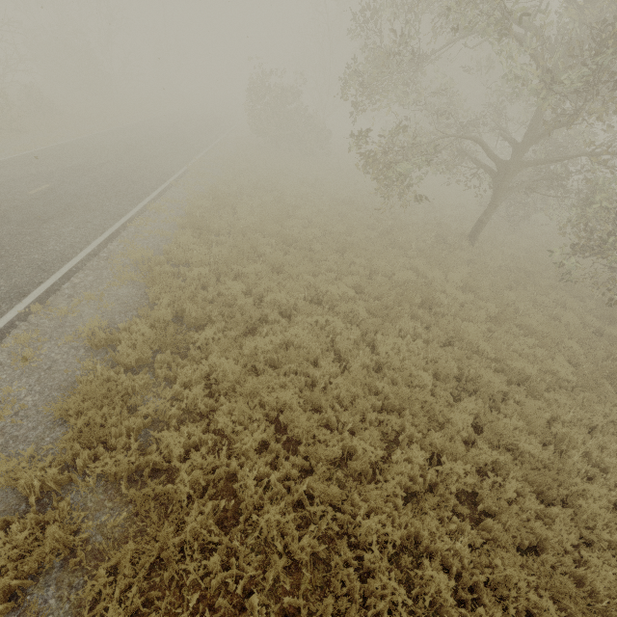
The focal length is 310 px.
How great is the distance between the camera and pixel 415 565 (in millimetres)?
4488

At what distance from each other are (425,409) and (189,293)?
5934 mm

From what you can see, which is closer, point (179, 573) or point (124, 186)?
point (179, 573)

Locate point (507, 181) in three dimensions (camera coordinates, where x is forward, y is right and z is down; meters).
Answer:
(12.73, 8.21, -5.23)

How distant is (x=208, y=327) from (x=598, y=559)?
7.85 meters

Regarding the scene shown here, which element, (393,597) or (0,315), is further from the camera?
(0,315)

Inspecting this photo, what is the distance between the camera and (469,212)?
62.6ft

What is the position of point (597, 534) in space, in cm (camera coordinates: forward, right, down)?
(502, 469, 368)

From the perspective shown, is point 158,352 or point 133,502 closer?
point 133,502

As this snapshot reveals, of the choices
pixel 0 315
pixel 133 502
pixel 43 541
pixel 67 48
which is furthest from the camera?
pixel 67 48

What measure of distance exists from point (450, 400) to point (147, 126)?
2944 centimetres

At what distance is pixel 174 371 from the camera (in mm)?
6145

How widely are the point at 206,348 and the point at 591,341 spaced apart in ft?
37.2

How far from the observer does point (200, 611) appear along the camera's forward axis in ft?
12.1

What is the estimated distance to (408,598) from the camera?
165 inches

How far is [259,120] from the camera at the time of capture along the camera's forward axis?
899 inches

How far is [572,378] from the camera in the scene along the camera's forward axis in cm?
759

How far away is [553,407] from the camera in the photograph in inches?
272

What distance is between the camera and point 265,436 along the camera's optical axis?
5.16 meters

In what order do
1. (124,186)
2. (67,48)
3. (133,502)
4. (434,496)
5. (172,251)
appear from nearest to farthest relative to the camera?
(133,502)
(434,496)
(172,251)
(124,186)
(67,48)

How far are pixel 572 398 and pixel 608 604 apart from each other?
13.1ft

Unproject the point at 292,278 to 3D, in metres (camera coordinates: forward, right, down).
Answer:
(10.27, -0.53, -1.01)
